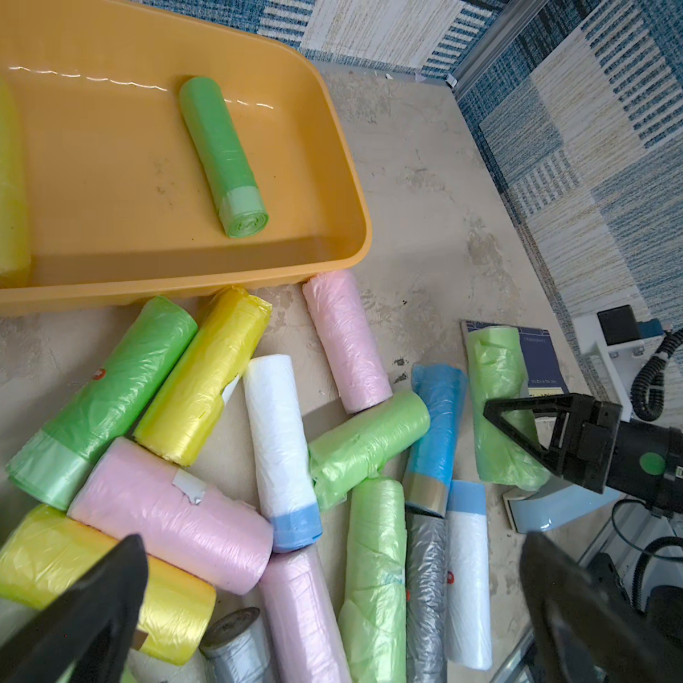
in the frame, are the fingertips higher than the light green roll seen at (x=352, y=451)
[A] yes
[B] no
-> B
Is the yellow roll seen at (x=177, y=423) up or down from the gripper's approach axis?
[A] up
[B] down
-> B
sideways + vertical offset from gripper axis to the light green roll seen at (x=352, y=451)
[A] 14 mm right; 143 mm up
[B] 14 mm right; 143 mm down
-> B
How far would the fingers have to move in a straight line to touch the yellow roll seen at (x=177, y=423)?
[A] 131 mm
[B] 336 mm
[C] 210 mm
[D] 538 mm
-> C
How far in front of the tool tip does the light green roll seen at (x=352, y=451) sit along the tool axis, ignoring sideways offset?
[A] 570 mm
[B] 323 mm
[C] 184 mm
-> C
